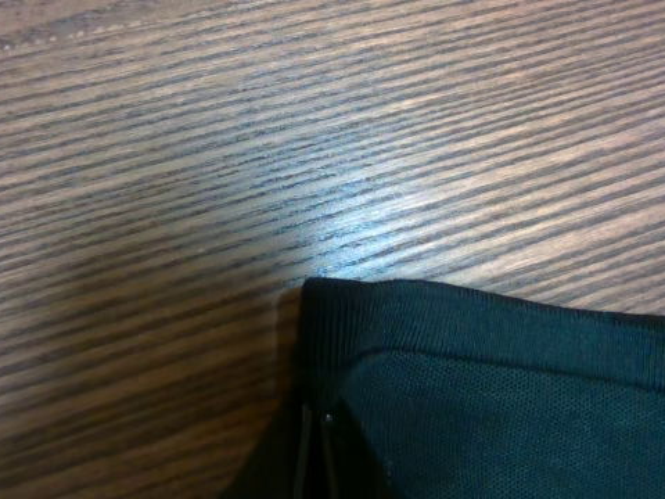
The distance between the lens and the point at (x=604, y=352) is 109 mm.
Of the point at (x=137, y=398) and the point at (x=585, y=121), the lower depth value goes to the point at (x=137, y=398).
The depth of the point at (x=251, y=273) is 99 mm.
